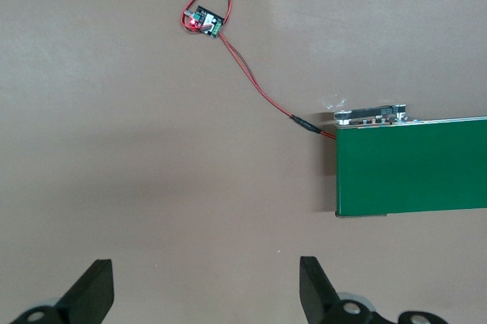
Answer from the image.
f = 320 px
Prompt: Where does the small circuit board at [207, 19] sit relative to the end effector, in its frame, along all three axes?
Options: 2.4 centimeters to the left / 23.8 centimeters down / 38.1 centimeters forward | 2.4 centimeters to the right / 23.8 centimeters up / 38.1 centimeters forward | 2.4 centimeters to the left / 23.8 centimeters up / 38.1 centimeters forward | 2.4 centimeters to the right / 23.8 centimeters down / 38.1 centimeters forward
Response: 2.4 centimeters to the left / 23.8 centimeters up / 38.1 centimeters forward

